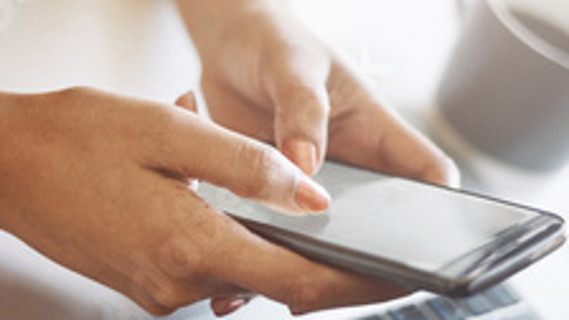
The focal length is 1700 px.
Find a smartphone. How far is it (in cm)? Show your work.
Position in the image: (405, 229)
Edge pixels: (207, 201), (560, 245)
Size in pixels = √((560 − 207)² + (245 − 201)²) = 356 px
Physical size ≈ 14.2 cm
Distance = focal length × physical size / size in pixels = 1700 × 14.2 / 356 = 67.8 cm
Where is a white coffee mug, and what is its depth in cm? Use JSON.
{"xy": [537, 62], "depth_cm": 84.4}
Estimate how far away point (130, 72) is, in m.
0.824
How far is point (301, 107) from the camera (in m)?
0.771
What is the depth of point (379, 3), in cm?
99.2
